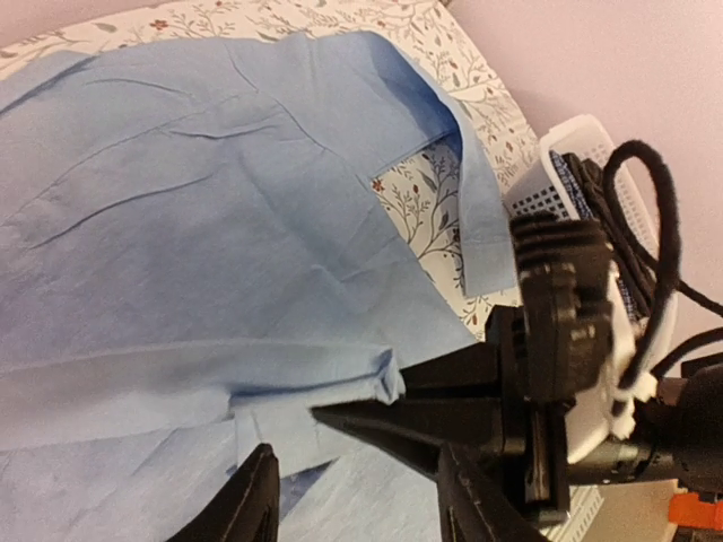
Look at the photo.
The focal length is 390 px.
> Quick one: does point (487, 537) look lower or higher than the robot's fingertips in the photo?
lower
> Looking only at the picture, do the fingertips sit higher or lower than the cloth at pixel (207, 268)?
lower
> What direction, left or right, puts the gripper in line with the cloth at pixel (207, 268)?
left
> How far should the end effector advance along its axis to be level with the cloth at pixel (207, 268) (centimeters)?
18.8 centimeters
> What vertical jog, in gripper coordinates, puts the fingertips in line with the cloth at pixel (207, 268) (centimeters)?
3.4 centimeters down
